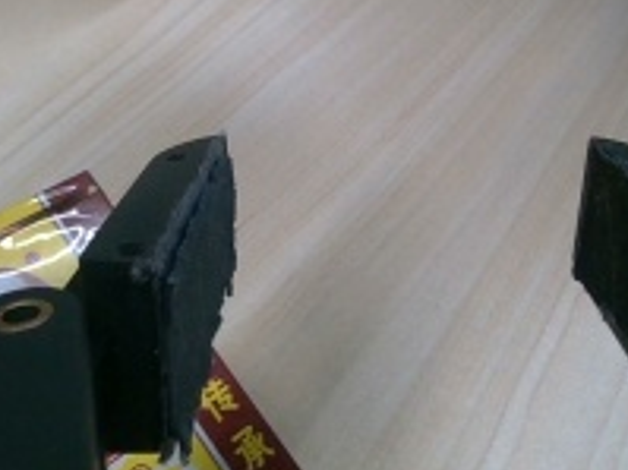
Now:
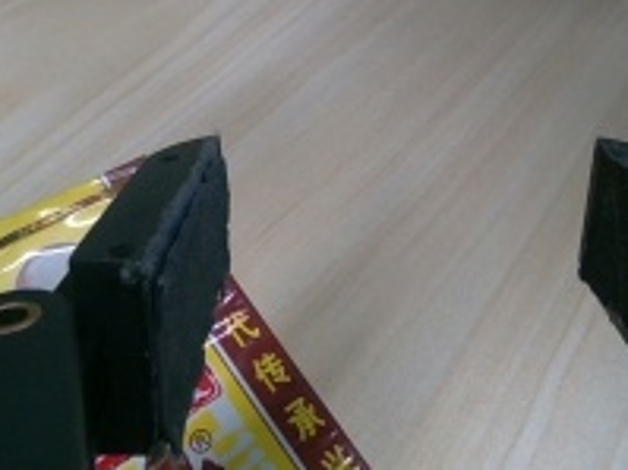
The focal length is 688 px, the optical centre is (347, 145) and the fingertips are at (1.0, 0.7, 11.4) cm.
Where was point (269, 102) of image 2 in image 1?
[229, 106]
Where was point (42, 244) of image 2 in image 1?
out of view
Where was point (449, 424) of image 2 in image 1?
[414, 440]
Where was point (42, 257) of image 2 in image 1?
out of view
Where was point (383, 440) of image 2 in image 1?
[344, 460]
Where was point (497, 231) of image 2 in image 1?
[467, 235]
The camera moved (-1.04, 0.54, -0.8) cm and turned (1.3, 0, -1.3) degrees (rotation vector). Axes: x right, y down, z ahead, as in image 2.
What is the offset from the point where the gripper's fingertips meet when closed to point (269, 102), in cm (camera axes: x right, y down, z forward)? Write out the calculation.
Same point in image 1: (229, 106)
Lens distortion: small
With the camera's turn undone = (229, 106) rotated by (-1.3, 0, 1.3) degrees = (230, 119)
Parallax in x = 230 − 269 = -39 px
Pixels from centre = 230 − 347 = -117 px
Depth = (focal length × move right − pixels from centre × move ahead) / parallax = (688 × (-1.04) − (-117) × (-0.8)) / (-39) = (-715.52 − 93.6) / (-39) = -809.12 / (-39) = 20.7 cm
Right of the camera = (x − centre x) × depth / focal length = (269 − 347) × 20.7 / 688 = -2.3 cm
Down from the camera = (y − centre y) × depth / focal length = (102 − 145) × 20.7 / 688 = -1.3 cm
From the fingertips = (right, down, depth) − fingertips = (-2.3, -1.3, 20.7) − (1.0, 0.7, 11.4) = (-3.3, -2.0, 9.3) cm
If I closed now, would that point be between the fingertips? no
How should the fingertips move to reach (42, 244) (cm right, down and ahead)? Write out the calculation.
Same point in image 1: out of view, so can't triangulate
Estimated depth ≈ 13.9 cm
Right of the camera = (x − centre x) × depth / focal length = (42 − 347) × 13.9 / 688 = -6.2 cm
Down from the camera = (y − centre y) × depth / focal length = (244 − 145) × 13.9 / 688 = 2.0 cm
From the fingertips = (right, down, depth) − fingertips = (-6.2, 2.0, 13.9) − (1.0, 0.7, 11.4) = (-7.2, 1.3, 2.5) cm
If I closed now, would that point be between the fingertips? no
